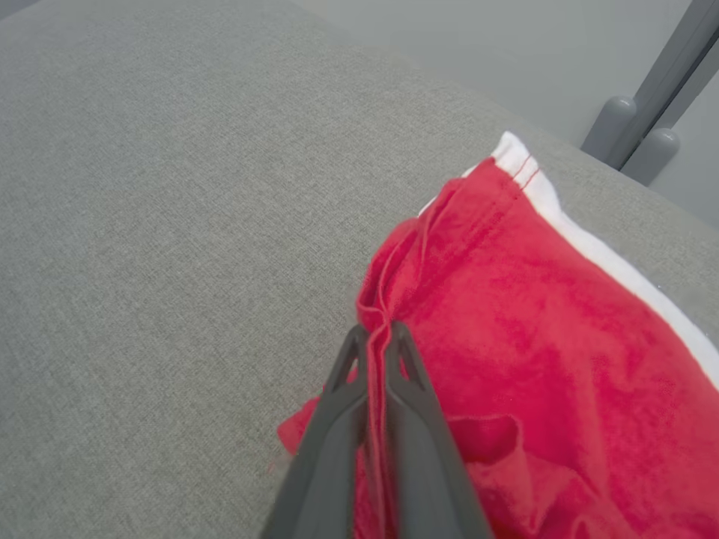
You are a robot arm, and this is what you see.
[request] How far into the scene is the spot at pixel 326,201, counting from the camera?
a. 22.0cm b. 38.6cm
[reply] a
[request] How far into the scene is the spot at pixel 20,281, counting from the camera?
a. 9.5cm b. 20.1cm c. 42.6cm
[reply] b
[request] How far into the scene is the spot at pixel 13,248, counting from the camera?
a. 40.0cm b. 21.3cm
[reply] b
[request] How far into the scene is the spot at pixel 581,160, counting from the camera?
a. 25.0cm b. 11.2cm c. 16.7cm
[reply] a
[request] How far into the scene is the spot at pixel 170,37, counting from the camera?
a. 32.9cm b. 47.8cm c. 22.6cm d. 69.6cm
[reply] a
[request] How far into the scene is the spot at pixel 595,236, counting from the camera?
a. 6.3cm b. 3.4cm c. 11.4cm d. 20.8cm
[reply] d
